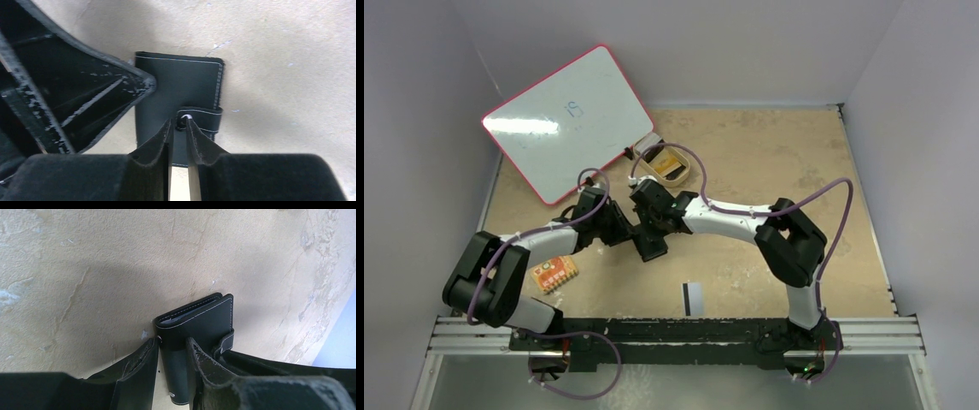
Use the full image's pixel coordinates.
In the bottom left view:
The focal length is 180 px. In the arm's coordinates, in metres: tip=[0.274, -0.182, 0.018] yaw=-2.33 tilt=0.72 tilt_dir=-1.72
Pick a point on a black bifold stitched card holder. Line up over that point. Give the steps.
Black bifold stitched card holder: pixel (201, 317)
Spot straight below the gripper: (171, 341)
Offset right in the image ≈ 0.028 m
Offset up in the image ≈ 0.016 m
Image right, in the arm's axes = (cos(yaw), sin(yaw)) = (cos(-2.33), sin(-2.33)) = (-0.688, -0.725)
Image up, in the arm's axes = (-sin(yaw), cos(yaw)) = (0.725, -0.688)
Move = offset right × image right + offset up × image up = 0.028 × (-0.688, -0.725) + 0.016 × (0.725, -0.688) = (-0.008, -0.031) m
Goal = tip + move = (0.274, -0.182) + (-0.008, -0.031) = (0.266, -0.213) m
Length of the move = √((-0.008)² + (-0.031)²) = 0.032 m
Lined up before the move (within 0.02 m)? 0.032 ≥ 0.02, so no
